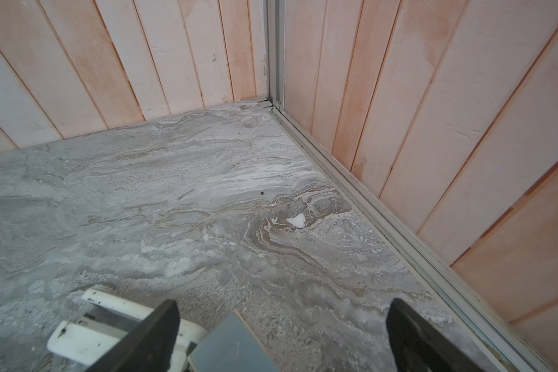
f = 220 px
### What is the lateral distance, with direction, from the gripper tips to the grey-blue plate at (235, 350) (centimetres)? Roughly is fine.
left 3

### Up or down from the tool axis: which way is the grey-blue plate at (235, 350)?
down

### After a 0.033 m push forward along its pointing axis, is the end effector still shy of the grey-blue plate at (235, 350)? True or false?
False

